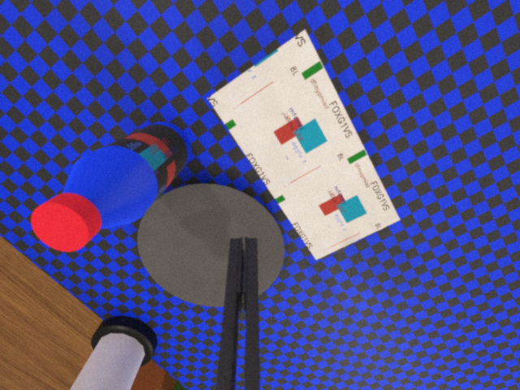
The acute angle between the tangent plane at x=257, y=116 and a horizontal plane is 0 deg.
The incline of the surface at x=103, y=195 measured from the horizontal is 66 deg.
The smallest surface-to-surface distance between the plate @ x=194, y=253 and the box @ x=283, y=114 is 0.021 m.
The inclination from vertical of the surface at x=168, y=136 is 0 deg.
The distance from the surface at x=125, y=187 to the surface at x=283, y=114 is 0.134 m.
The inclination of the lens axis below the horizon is 66 deg.
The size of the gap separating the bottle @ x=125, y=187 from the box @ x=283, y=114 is 0.053 m.
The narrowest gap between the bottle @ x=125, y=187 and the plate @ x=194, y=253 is 0.014 m.
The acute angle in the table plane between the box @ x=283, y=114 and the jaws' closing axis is 58 deg.
